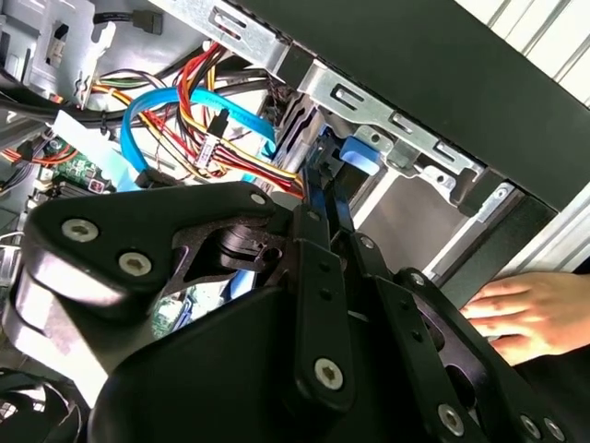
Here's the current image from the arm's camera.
The z-distance from the camera to the spot at pixel (39, 65) is 22 centimeters.
Seen from the camera, the spot at pixel (61, 58) lies at a depth of 22 centimeters.
The spot at pixel (360, 56) sits 12 centimeters from the camera.
Seen from the camera, the spot at pixel (537, 36) lies at a depth of 28 centimeters.
Checking the spot at pixel (502, 343) against the spot at pixel (407, 146), the one with less depth is the spot at pixel (407, 146).
In this image, the depth of the spot at pixel (139, 352) is roughly 6 centimeters.
The Euclidean distance from the spot at pixel (537, 36) to the spot at pixel (407, 146) measures 22 centimeters.
